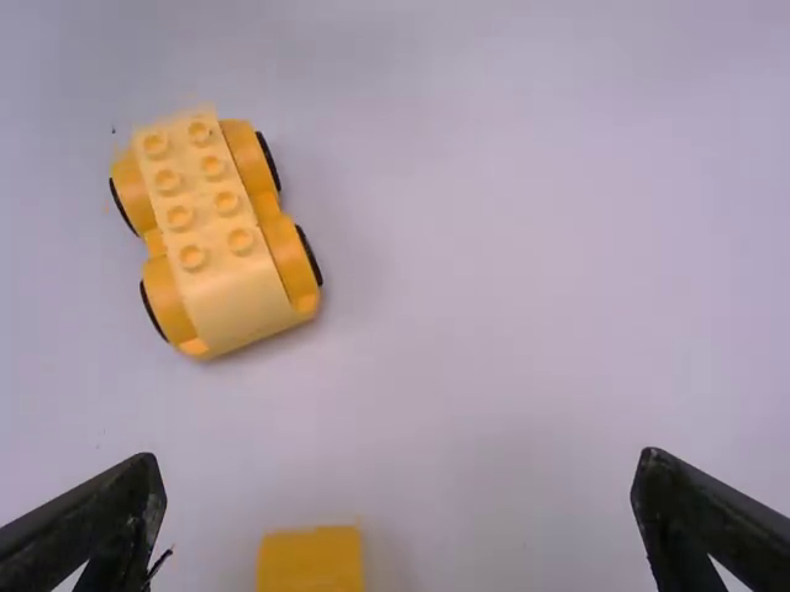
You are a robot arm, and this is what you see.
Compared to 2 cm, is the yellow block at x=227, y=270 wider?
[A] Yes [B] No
A
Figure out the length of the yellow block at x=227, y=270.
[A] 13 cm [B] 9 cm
B
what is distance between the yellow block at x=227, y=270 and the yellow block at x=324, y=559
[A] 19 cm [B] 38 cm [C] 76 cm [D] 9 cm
D
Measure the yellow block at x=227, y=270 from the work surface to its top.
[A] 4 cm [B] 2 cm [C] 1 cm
A
